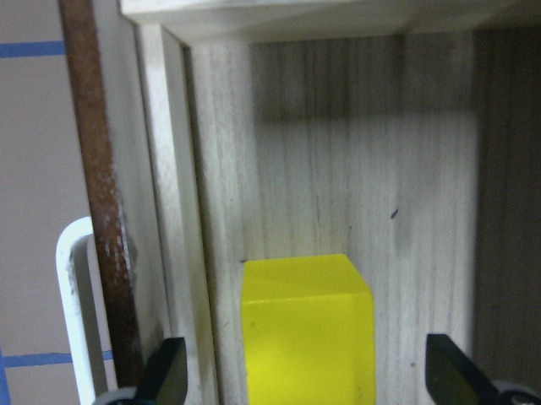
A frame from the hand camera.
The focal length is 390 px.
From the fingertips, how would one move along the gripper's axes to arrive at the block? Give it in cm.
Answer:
About 0.0 cm to the right, 2.1 cm up and 1.3 cm back.
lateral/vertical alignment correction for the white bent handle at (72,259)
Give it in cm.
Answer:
Jog 9.2 cm to the left and 3.6 cm up.
